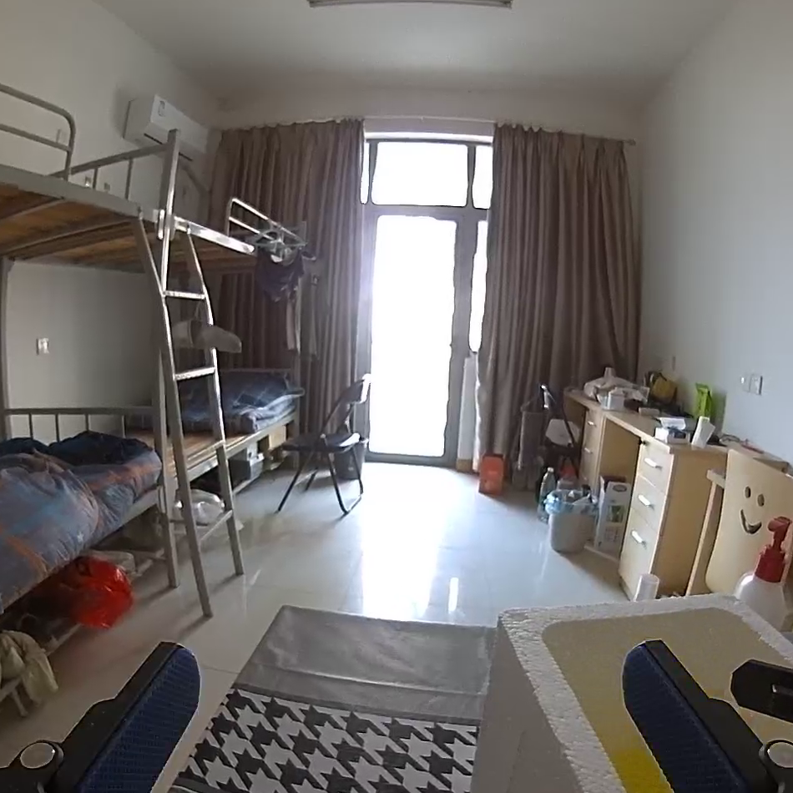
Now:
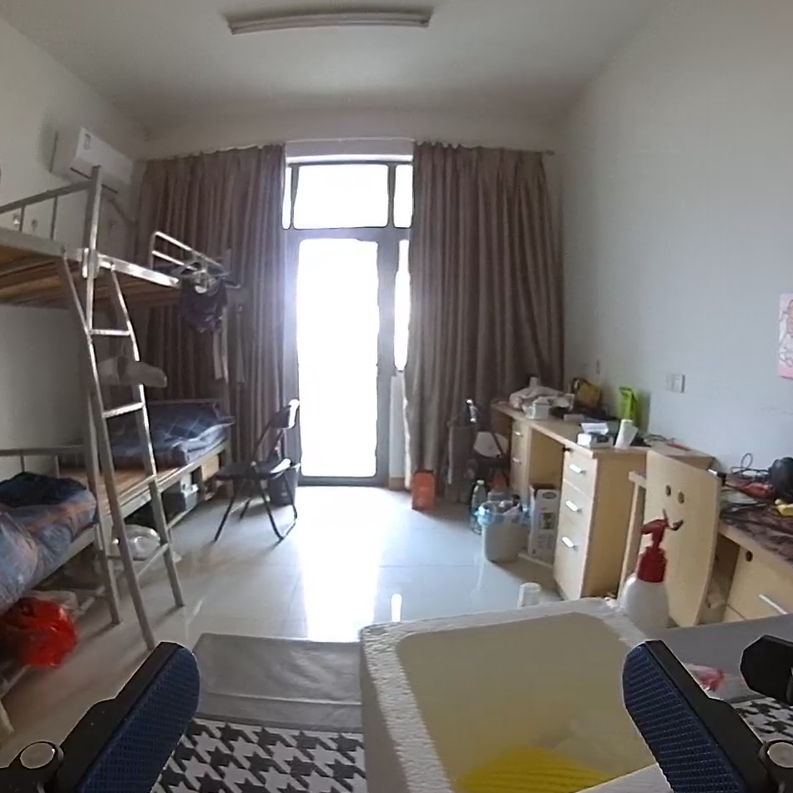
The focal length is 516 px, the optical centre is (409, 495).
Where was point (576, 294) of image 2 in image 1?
[654, 286]
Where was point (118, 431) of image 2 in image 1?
[188, 395]
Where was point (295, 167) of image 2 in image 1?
[374, 142]
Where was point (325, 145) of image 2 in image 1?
[405, 122]
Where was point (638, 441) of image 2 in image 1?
[714, 440]
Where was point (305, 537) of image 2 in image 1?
[369, 513]
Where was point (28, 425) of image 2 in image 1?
[95, 384]
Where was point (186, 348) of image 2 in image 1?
[259, 317]
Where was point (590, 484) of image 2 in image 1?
[665, 480]
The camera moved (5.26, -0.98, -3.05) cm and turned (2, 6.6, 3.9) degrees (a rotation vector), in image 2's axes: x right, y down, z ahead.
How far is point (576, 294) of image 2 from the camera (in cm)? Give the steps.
In image 1: (654, 286)
Lens distortion: too large to triangulate
Estimated depth ≈ 335.5 cm
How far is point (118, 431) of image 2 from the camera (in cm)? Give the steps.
In image 1: (188, 395)
Lens distortion: too large to triangulate
Estimated depth ≈ 284.5 cm
